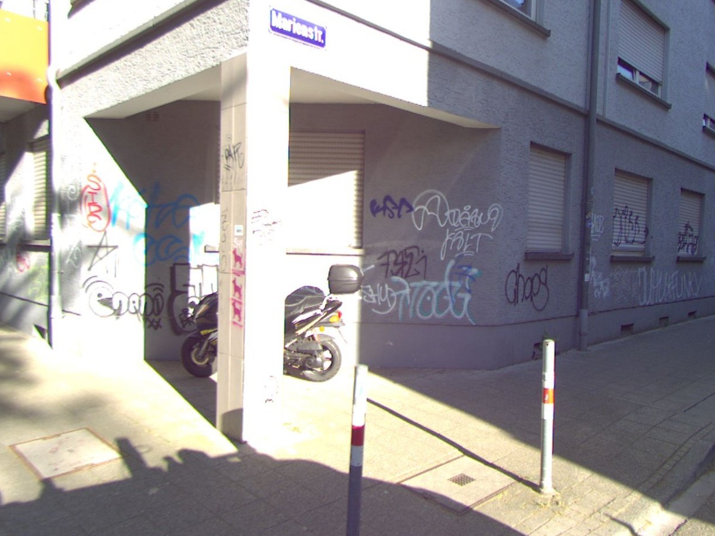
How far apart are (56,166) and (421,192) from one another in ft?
14.7

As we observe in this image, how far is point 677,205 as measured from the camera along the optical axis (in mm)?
11083

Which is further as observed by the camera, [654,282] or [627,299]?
[654,282]

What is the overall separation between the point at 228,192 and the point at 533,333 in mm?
4635

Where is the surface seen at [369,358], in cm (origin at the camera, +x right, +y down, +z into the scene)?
(15, 104, 689)

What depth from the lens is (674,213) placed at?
1102 cm

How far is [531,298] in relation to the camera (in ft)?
24.1

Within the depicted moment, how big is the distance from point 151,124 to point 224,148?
2752mm

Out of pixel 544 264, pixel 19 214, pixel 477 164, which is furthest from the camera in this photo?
pixel 19 214

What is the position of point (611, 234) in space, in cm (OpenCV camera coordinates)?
(401, -51, 900)

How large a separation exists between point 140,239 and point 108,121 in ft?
4.52

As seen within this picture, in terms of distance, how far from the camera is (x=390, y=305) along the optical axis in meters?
6.84

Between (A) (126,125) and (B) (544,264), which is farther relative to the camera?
(B) (544,264)

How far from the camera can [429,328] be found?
686cm

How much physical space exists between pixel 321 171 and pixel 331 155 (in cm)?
23

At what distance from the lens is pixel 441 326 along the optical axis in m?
6.87

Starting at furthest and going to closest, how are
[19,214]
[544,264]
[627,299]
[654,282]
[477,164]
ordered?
1. [654,282]
2. [627,299]
3. [19,214]
4. [544,264]
5. [477,164]

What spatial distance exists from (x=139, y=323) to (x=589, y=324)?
20.9 ft

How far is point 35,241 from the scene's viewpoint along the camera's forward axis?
312 inches

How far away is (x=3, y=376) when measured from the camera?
589cm

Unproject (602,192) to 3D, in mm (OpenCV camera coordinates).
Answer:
(3733, -1109, 8692)

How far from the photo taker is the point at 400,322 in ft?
22.5
